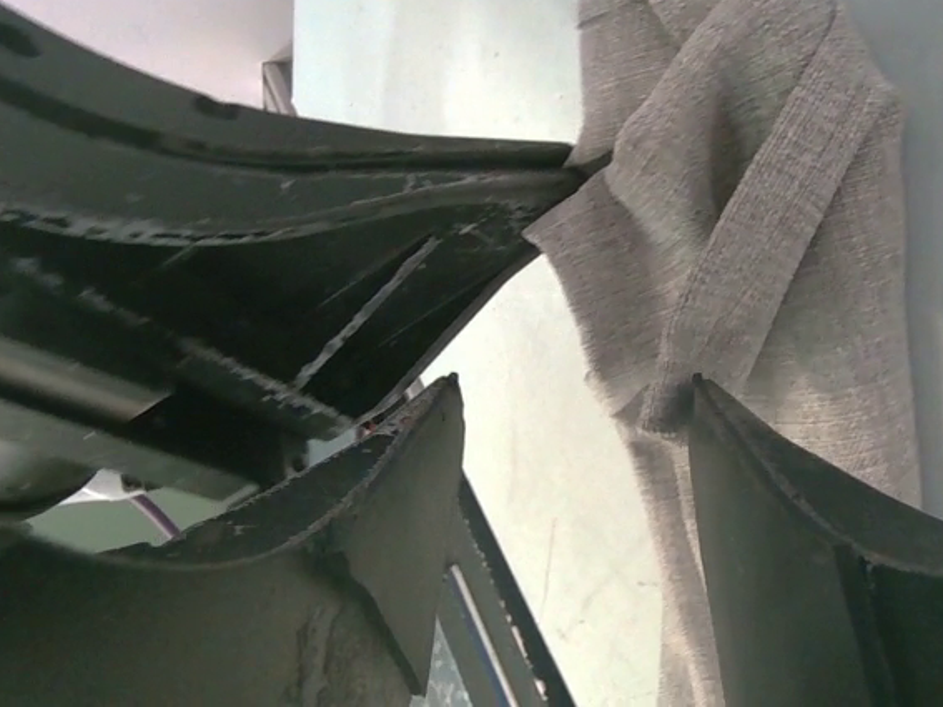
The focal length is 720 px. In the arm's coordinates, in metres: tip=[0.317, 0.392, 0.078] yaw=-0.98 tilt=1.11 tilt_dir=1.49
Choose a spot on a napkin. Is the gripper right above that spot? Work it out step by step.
Napkin: at (777, 192)
Going straight down, the gripper lands at: (643, 371)
Offset right in the image ≈ 0.022 m
Offset up in the image ≈ 0.040 m
Image right, in the arm's axes = (cos(yaw), sin(yaw)) = (cos(-0.98), sin(-0.98)) = (0.557, -0.830)
Image up, in the arm's axes = (-sin(yaw), cos(yaw)) = (0.830, 0.557)
Move = offset right · image right + offset up · image up = 0.022 · (0.557, -0.830) + 0.040 · (0.830, 0.557) = (0.045, 0.004) m
New position = tip + move = (0.317, 0.392) + (0.045, 0.004) = (0.362, 0.396) m
Length of the move = √(0.045² + 0.004²) = 0.045 m
Lined up (within 0.02 m)? 0.045 ≥ 0.02, so no
